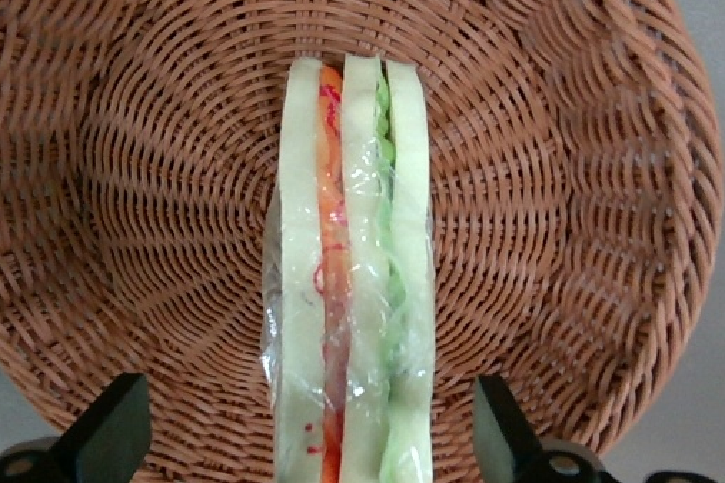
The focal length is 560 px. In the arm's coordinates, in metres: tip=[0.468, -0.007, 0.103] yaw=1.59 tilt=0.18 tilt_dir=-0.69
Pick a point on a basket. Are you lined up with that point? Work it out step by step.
Basket: at (69, 142)
Going straight down, the gripper lands at: (315, 383)
Offset right in the image ≈ -0.126 m
Offset up in the image ≈ 0.054 m
Image right, in the arm's axes = (cos(yaw), sin(yaw)) = (cos(1.59), sin(1.59)) = (-0.019, 1.000)
Image up, in the arm's axes = (-sin(yaw), cos(yaw)) = (-1.000, -0.019)
Move = offset right × image right + offset up × image up = -0.126 × (-0.019, 1.000) + 0.054 × (-1.000, -0.019) = (-0.052, -0.127) m
Target = tip + move = (0.468, -0.007) + (-0.052, -0.127) = (0.416, -0.134) m
Length of the move = √((-0.052)² + (-0.127)²) = 0.137 m
Lined up (within 0.02 m)? 0.137 ≥ 0.02, so no
